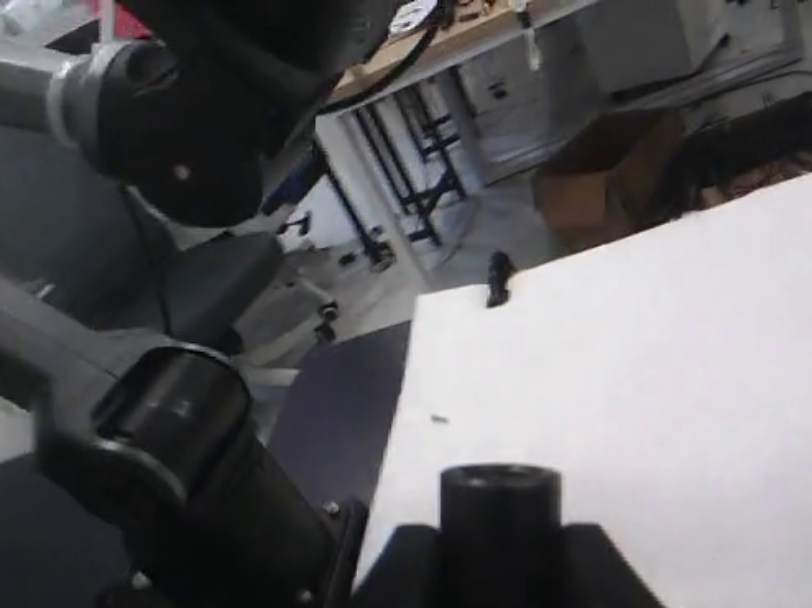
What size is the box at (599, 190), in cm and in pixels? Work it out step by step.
Real size: about 43.1 cm
Edges: (553, 231), (681, 121)
Apparent size = sqrt((681 - 553)^2 + (231 - 121)^2) = 169 px
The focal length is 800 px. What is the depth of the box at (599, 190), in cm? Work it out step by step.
Depth = focal length * real size / apparent size = 800 * 43.1 / 169 = 204.0 cm
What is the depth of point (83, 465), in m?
0.37
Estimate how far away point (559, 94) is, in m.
2.79
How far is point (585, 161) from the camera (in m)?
2.18
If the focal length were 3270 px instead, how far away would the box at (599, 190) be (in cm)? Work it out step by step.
Depth = focal length * real size / apparent size = 3270 * 43.1 / 169 = 833.9 cm
